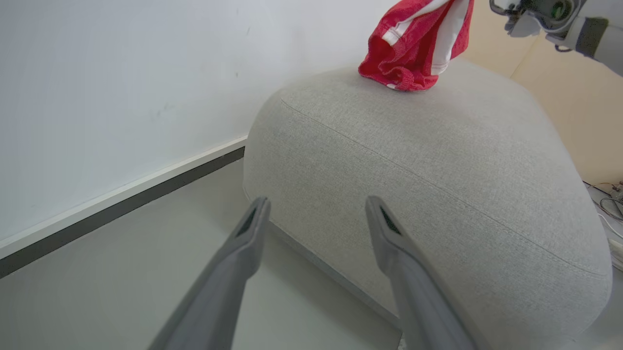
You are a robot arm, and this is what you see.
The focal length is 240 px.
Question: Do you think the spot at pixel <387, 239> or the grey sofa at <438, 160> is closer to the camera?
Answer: the spot at pixel <387, 239>

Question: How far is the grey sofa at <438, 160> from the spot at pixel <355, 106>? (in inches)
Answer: 5.5 in

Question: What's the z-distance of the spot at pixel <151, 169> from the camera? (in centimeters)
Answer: 51.3 cm

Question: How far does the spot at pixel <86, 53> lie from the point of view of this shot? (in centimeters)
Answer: 32.3 cm

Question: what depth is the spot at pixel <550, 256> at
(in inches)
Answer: 9.9 in

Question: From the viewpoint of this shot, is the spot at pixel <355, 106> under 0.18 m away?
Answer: no

